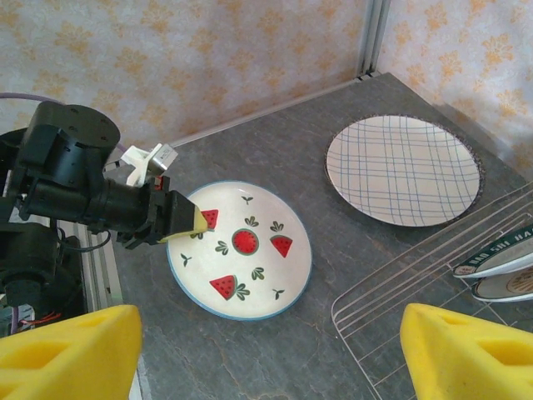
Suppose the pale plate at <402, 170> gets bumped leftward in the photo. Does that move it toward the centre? Yes.
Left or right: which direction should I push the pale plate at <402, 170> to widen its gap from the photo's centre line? Right.
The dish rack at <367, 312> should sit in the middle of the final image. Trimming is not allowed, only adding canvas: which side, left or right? Right.
